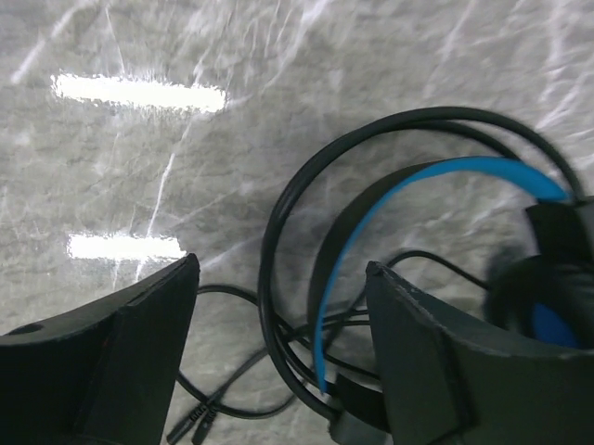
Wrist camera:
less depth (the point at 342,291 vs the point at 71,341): The point at 71,341.
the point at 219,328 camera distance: 22 cm.
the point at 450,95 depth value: 21 cm.
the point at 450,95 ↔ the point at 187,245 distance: 17 cm.
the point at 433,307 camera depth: 10 cm.
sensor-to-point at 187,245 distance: 20 cm.
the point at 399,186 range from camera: 17 cm.
